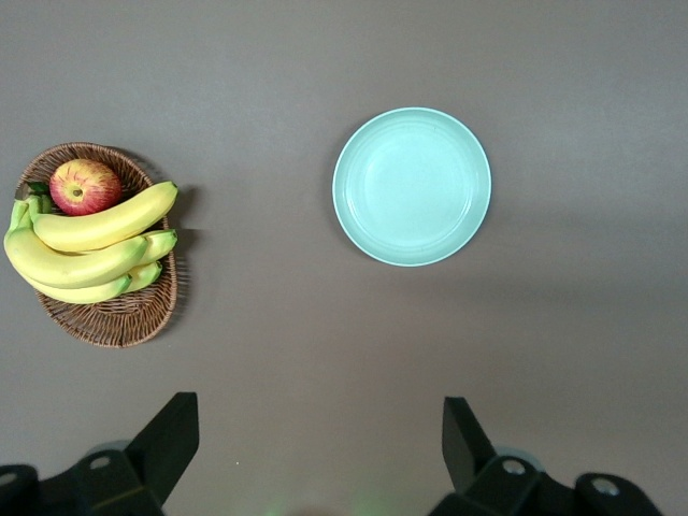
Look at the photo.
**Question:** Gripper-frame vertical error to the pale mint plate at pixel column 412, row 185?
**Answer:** Up: 12.9 centimeters.

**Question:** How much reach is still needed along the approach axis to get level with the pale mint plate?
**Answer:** Approximately 39.2 centimeters.

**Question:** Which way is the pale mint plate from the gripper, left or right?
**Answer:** Right.

